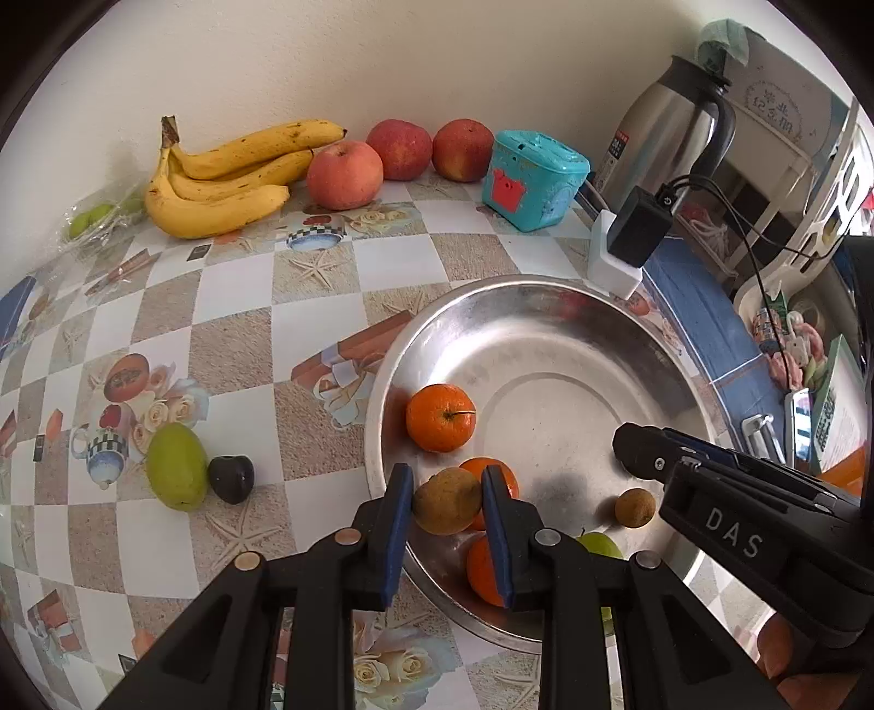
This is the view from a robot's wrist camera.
Is there more horizontal room between the green fruit at <177, 457> and the right edge of the photo than between it and the left edge? yes
In standard pixel coordinates, does the orange at <441, 415> have a smaller x-coordinate than the green fruit at <177, 457>? no
